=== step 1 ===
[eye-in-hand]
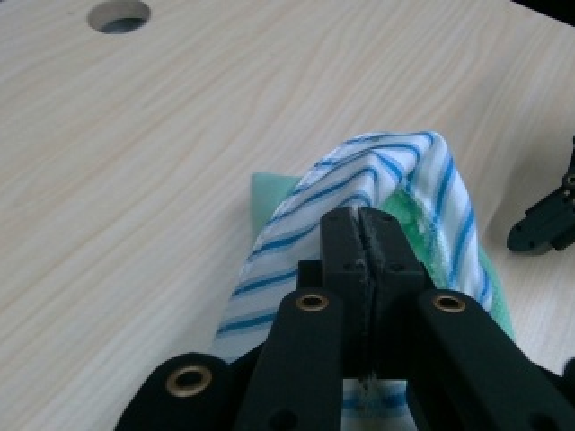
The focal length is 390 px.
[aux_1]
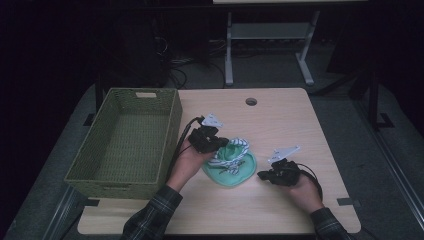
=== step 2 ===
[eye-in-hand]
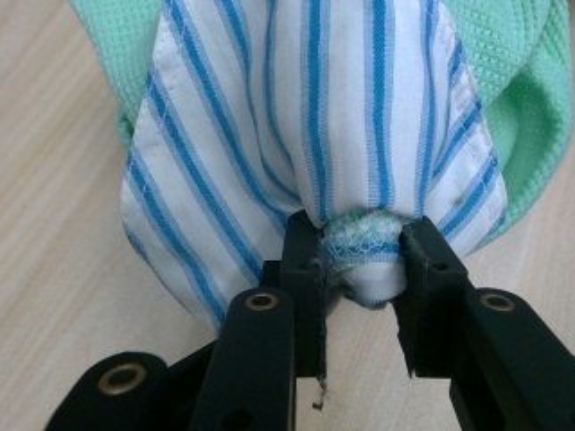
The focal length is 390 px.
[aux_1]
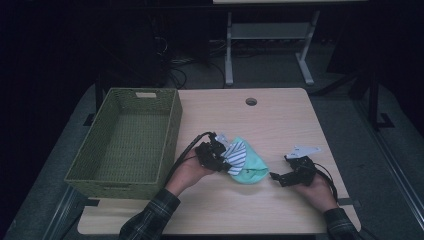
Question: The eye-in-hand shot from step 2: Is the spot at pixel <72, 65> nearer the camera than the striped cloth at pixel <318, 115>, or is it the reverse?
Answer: Looks like the striped cloth at pixel <318, 115>.

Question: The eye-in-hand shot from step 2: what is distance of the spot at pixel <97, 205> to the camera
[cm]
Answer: It's about 17.0 cm away.

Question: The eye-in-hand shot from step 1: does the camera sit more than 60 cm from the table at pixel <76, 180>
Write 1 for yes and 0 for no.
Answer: 0

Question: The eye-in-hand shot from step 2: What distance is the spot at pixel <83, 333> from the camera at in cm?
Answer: Roughly 15.6 cm.

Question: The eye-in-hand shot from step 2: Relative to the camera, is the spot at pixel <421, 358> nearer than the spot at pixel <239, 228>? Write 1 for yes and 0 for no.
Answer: 1

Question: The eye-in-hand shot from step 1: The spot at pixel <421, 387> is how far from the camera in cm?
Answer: 6.9 cm from the camera.

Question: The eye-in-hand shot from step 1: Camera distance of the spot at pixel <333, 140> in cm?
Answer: Around 26.6 cm.

